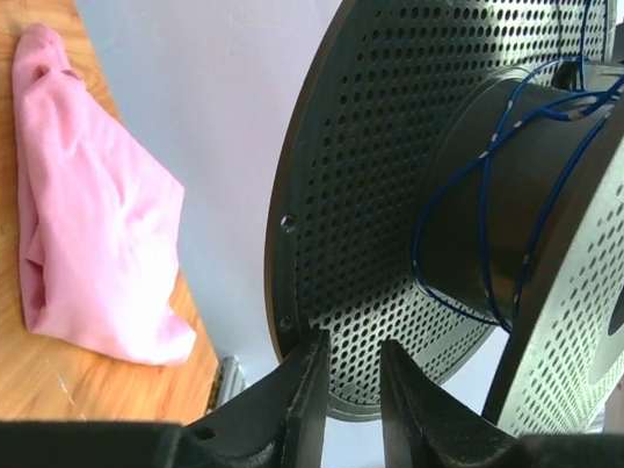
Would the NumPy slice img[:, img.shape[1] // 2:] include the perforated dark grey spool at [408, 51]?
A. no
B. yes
B
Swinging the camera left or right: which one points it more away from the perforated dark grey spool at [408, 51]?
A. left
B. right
A
